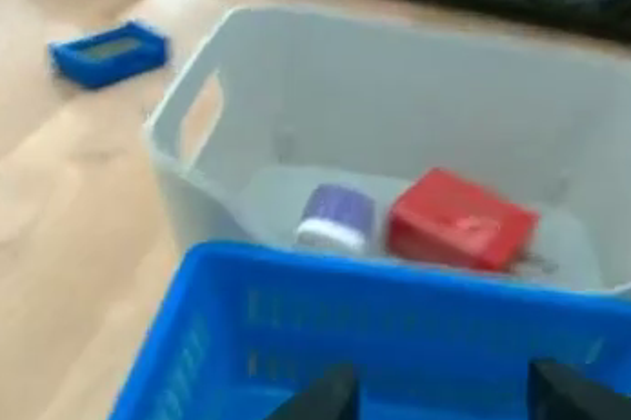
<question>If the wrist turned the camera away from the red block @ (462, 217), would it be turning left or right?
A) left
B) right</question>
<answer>A) left</answer>
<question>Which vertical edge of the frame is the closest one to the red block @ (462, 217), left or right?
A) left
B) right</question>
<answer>B) right</answer>
